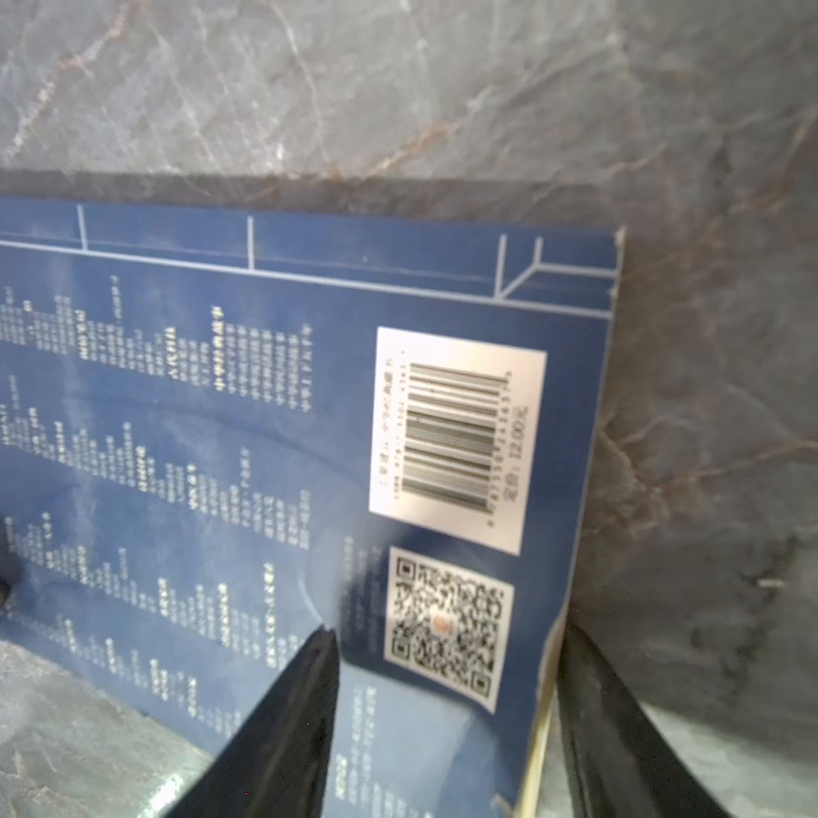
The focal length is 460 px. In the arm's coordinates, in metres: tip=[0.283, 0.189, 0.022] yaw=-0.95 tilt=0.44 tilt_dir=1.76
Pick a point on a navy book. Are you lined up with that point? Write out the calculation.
Navy book: at (273, 416)
Where the gripper would land: (444, 648)
Offset right in the picture ≈ -0.041 m
Offset up in the picture ≈ 0.042 m
Picture right, in the arm's axes = (cos(yaw), sin(yaw)) = (cos(-0.95), sin(-0.95)) = (0.582, -0.813)
Picture up, in the arm's axes = (-sin(yaw), cos(yaw)) = (0.813, 0.582)
Move = offset right × picture right + offset up × picture up = -0.041 × (0.582, -0.813) + 0.042 × (0.813, 0.582) = (0.010, 0.058) m
Target = tip + move = (0.283, 0.189) + (0.010, 0.058) = (0.293, 0.247) m
Length of the move = √(0.010² + 0.058²) = 0.059 m
Lined up (within 0.02 m)? 0.059 ≥ 0.02, so no
